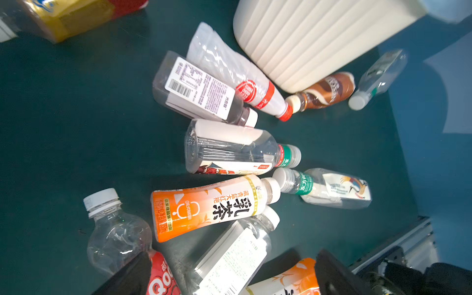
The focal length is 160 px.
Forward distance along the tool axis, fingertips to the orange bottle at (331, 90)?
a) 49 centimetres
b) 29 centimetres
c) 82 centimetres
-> b
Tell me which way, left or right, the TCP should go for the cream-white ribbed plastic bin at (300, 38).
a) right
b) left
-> a
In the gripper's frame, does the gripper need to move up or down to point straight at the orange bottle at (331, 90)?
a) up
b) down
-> a
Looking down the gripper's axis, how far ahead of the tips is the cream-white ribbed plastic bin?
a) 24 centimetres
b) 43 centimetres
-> a
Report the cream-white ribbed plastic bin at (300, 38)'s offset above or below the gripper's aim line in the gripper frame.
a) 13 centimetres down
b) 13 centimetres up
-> b
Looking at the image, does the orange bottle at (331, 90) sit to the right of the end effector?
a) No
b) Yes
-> b
